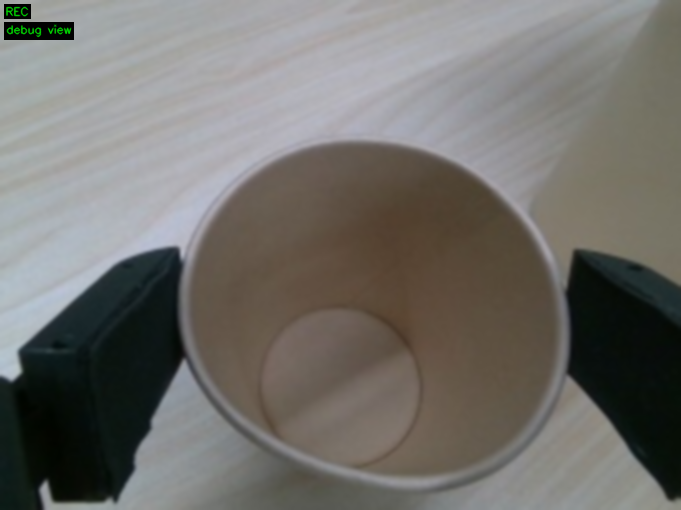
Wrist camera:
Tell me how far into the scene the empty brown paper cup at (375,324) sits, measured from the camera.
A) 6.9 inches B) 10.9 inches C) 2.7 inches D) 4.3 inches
A
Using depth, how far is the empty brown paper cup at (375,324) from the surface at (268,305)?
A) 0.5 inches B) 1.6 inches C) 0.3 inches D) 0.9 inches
B
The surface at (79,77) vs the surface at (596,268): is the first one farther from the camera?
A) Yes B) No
A
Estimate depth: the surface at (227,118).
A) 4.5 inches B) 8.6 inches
B
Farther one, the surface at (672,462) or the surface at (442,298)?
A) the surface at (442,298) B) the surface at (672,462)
A
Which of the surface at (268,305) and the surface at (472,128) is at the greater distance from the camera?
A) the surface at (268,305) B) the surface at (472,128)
B
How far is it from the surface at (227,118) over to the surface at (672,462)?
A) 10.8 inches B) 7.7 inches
B
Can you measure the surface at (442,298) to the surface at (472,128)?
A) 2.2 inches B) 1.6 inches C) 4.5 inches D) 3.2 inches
C
